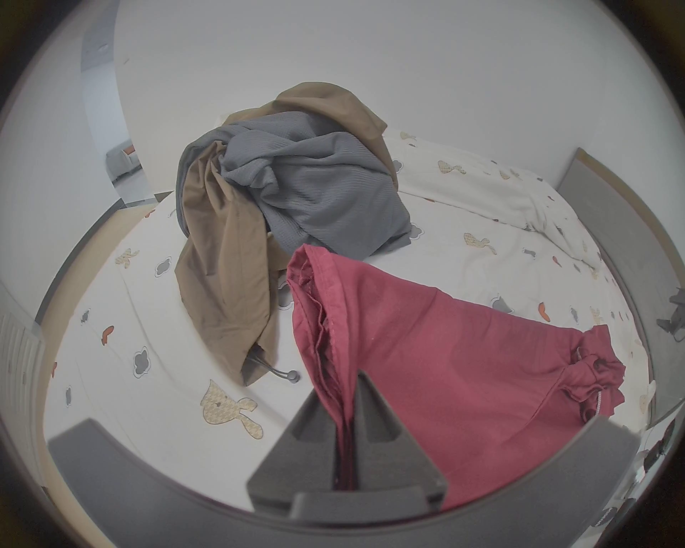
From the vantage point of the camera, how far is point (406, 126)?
693 mm

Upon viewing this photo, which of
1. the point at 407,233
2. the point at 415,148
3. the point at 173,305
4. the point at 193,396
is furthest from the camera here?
the point at 415,148

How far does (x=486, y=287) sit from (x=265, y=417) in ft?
1.22

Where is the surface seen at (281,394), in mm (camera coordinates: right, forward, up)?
(-64, 172, -128)

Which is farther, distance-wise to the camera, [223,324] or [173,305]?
[173,305]

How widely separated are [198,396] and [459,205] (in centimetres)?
65.9

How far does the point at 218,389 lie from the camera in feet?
0.54

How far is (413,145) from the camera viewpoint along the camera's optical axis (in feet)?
2.02

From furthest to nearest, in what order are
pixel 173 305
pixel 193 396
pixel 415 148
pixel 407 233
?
1. pixel 415 148
2. pixel 407 233
3. pixel 173 305
4. pixel 193 396

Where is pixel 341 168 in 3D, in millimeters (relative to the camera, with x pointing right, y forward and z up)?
(0, 187, 117)

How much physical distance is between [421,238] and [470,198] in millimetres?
268

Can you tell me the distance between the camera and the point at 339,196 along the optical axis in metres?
0.19

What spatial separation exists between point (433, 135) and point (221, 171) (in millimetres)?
967

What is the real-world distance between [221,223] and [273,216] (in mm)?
59

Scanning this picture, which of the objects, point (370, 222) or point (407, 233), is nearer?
point (370, 222)

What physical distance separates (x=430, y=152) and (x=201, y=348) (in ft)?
2.41

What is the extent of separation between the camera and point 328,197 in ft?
0.61

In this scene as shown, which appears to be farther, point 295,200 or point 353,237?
point 353,237

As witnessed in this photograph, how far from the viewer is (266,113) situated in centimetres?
16.7

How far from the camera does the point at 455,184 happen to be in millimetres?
438

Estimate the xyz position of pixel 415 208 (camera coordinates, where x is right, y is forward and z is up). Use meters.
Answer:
(0.180, 0.418, 0.163)

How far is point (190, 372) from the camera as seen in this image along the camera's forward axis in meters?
0.17

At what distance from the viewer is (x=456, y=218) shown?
406 millimetres
